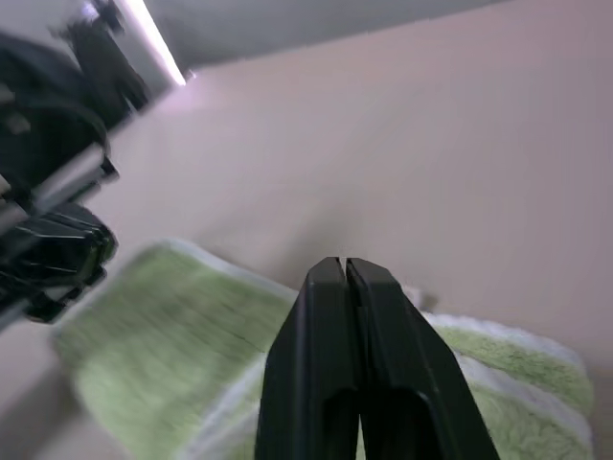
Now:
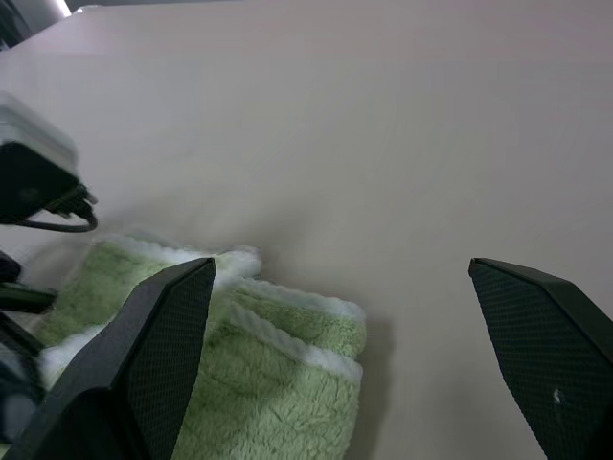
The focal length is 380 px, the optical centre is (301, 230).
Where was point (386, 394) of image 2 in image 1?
out of view
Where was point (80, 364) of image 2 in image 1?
on the gripper
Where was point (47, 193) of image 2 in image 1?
moved
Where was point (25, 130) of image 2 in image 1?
moved
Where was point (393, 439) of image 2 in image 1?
out of view
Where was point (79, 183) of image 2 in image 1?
moved
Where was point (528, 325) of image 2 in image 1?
on the gripper
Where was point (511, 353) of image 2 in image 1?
on the gripper
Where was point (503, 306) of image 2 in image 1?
on the gripper
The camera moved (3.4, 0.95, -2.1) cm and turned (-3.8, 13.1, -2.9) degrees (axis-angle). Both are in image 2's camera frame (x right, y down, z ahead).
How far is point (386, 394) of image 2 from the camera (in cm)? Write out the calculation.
In image 1: out of view, so can't triangulate
Depth by eye ≈ 15.8 cm
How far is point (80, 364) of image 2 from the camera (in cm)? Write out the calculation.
In image 1: it moves with the camera, so can't triangulate
Depth by eye ≈ 5.9 cm
